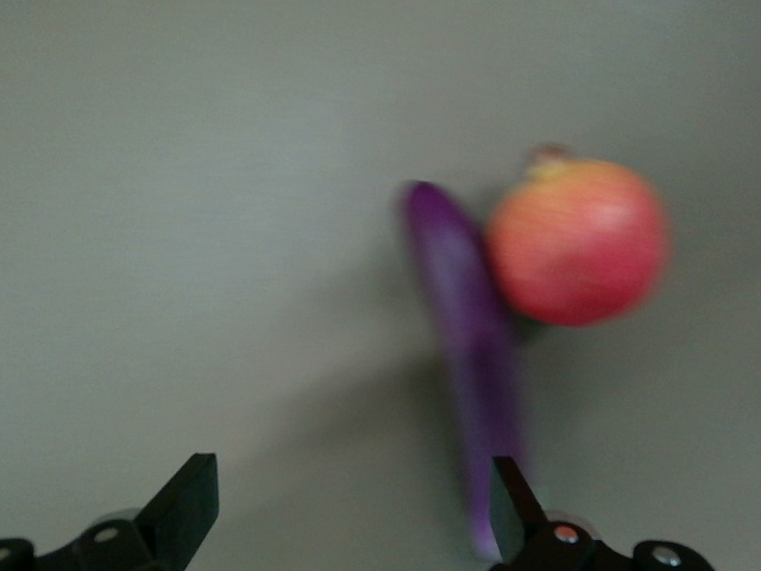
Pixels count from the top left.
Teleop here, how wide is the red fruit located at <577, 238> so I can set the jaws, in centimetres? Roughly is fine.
Roughly 8 cm
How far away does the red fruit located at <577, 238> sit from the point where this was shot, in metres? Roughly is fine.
Roughly 0.19 m
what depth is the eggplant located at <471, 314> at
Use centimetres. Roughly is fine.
Roughly 22 cm
